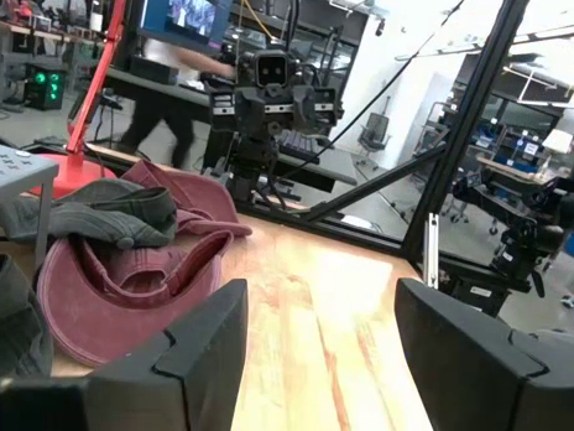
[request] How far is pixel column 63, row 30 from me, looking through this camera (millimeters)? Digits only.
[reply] 4791
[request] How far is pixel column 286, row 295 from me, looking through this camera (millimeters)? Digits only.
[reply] 511
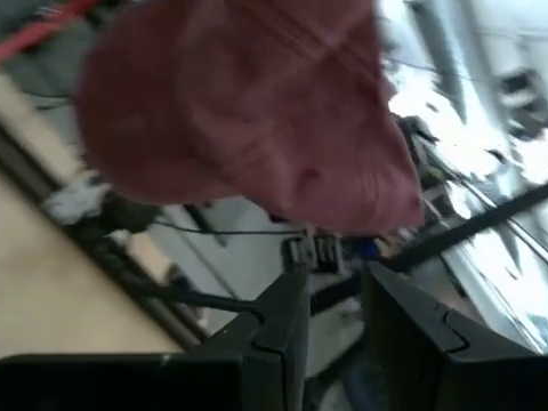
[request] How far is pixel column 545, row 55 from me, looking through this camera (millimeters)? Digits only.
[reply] 3103
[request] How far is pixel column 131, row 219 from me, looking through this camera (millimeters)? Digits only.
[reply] 687
